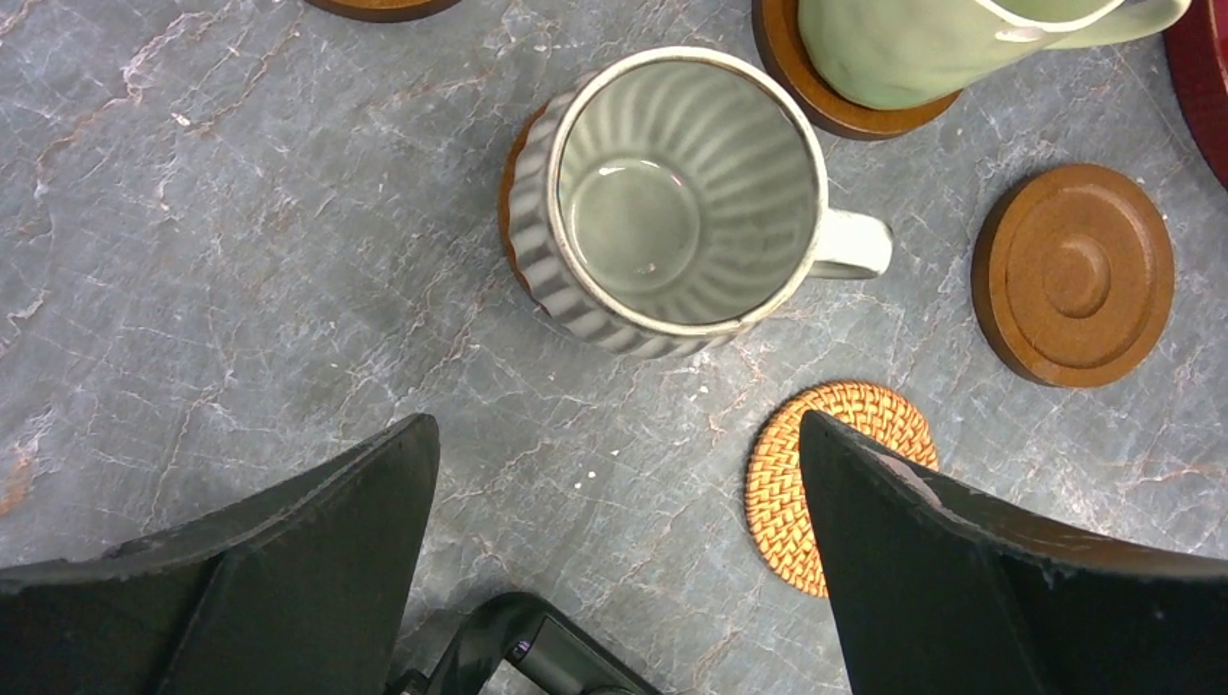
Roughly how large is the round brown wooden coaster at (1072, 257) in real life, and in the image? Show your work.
Real span: about 10.6 cm
Opposite edges: (1073, 165), (1073, 385)
Span in the image = 385 - 165 = 220 px
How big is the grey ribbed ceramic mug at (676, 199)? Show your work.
Real span: about 10.1 cm
Opposite edges: (518, 269), (814, 139)
Span in the image = sqrt((814 - 518)^2 + (269 - 139)^2) = 323 px
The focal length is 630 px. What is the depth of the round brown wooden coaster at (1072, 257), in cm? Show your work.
Distance = focal length * real span / span in the image = 630 * 10.6 / 220 = 30.4 cm
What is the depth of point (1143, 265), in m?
0.311
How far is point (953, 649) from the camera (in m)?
0.081
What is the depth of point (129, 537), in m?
0.232
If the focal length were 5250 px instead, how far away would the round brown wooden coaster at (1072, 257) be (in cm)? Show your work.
Distance = focal length * real span / span in the image = 5250 * 10.6 / 220 = 253.0 cm
